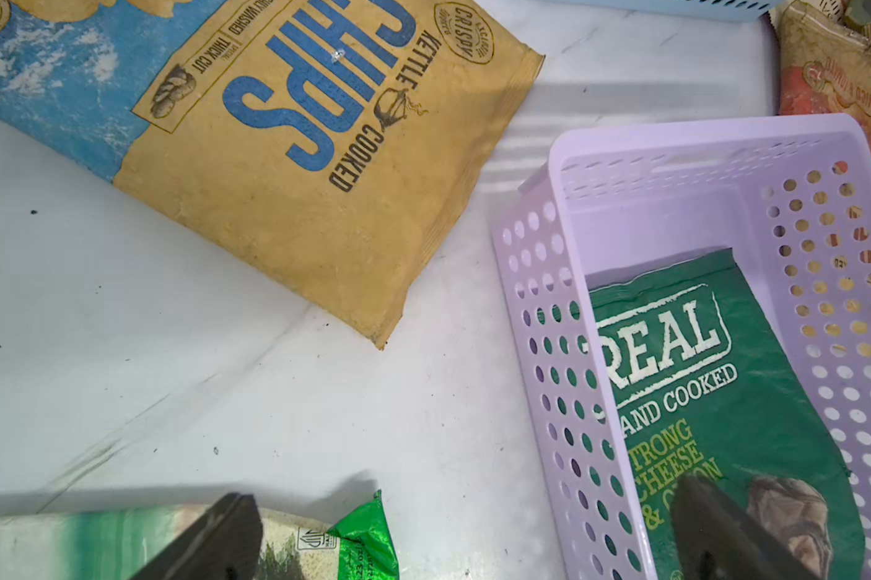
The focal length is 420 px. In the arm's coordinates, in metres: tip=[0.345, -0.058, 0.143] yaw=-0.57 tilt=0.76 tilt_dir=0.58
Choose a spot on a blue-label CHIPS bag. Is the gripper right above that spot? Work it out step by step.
Blue-label CHIPS bag: at (233, 48)
Spot straight below the gripper: (350, 431)
Offset right in the picture ≈ -0.067 m
Offset up in the picture ≈ 0.168 m
Picture right, in the arm's axes = (cos(yaw), sin(yaw)) = (cos(-0.57), sin(-0.57)) = (0.842, -0.540)
Picture up, in the arm's axes = (-sin(yaw), cos(yaw)) = (0.540, 0.842)
Move = offset right × picture right + offset up × picture up = -0.067 × (0.842, -0.540) + 0.168 × (0.540, 0.842) = (0.034, 0.178) m
Goal = tip + move = (0.345, -0.058) + (0.034, 0.178) = (0.379, 0.120) m
Distance to move = √(0.034² + 0.178²) = 0.181 m
Lined up (within 0.02 m)? 0.181 ≥ 0.02, so no
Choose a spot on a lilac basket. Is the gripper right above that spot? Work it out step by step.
Lilac basket: at (811, 198)
Spot straight below the gripper: (350, 431)
Offset right in the picture ≈ 0.305 m
Offset up in the picture ≈ 0.137 m
Picture right, in the arm's axes = (cos(yaw), sin(yaw)) = (cos(-0.57), sin(-0.57)) = (0.842, -0.540)
Picture up, in the arm's axes = (-sin(yaw), cos(yaw)) = (0.540, 0.842)
Move = offset right × picture right + offset up × picture up = 0.305 × (0.842, -0.540) + 0.137 × (0.540, 0.842) = (0.331, -0.049) m
Goal = tip + move = (0.345, -0.058) + (0.331, -0.049) = (0.676, -0.107) m
Distance to move = √(0.331² + (-0.049)²) = 0.335 m
Lined up (within 0.02 m)? 0.335 ≥ 0.02, so no
